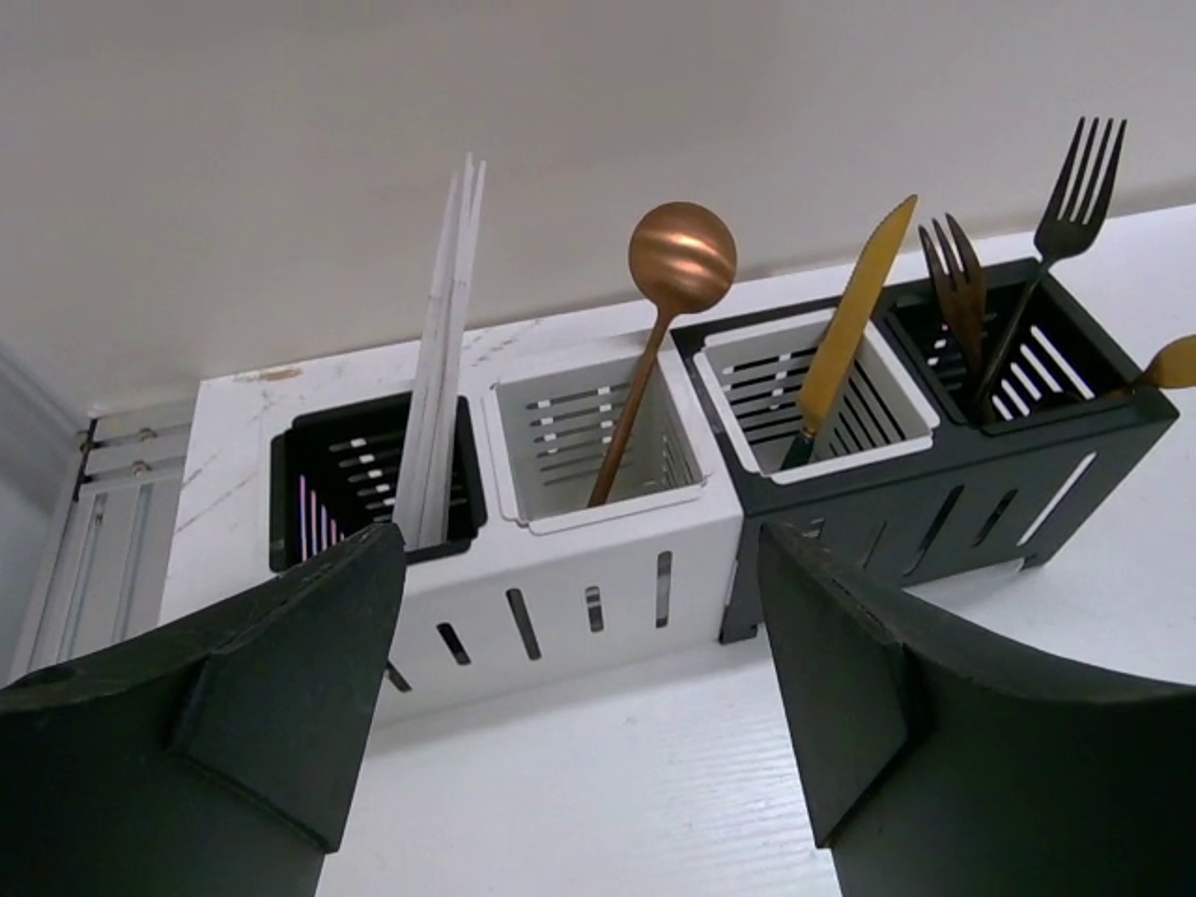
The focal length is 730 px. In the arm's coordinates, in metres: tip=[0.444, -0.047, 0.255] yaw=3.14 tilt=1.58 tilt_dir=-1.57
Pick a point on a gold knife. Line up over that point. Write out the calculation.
Gold knife: at (849, 309)
Where the gripper would land: (620, 824)
Offset right in the image: about 0.112 m
Offset up in the image: about 0.177 m
Image right, in the arm's axes = (cos(yaw), sin(yaw)) = (cos(3.14), sin(3.14)) = (-1.000, 0.002)
Image up, in the arm's axes = (-sin(yaw), cos(yaw)) = (-0.002, -1.000)
Move = offset right * image right + offset up * image up = 0.112 * (-1.000, 0.002) + 0.177 * (-0.002, -1.000) = (-0.112, -0.177) m
Goal = tip + move = (0.444, -0.047) + (-0.112, -0.177) = (0.332, -0.224) m
Distance to move = sqrt((-0.112)^2 + (-0.177)^2) = 0.209 m
Lined up to begin with (within 0.02 m)? 0.209 >= 0.02, so no
